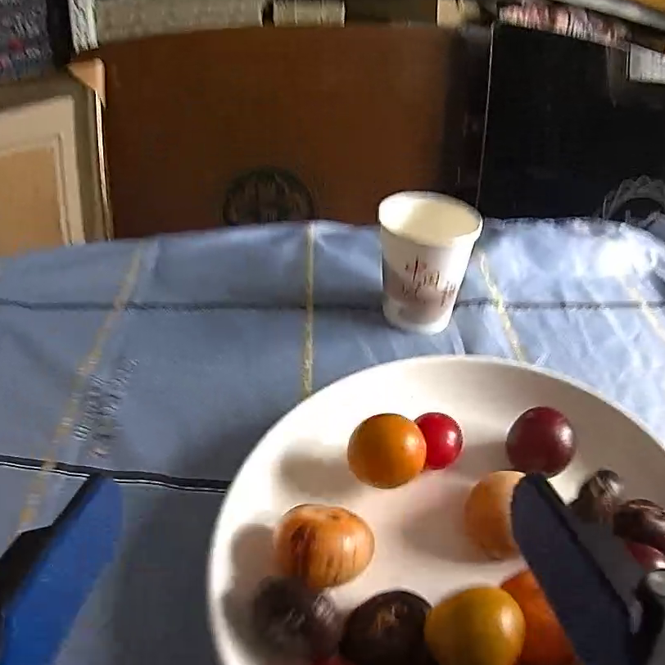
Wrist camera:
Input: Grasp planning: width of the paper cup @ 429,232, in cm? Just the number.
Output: 6.2
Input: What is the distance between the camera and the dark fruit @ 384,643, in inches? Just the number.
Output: 6.9
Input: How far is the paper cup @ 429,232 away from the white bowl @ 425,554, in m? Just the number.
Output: 0.216
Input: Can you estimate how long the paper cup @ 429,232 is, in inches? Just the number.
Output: 4.1
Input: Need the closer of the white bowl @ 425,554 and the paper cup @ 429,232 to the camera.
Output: white bowl
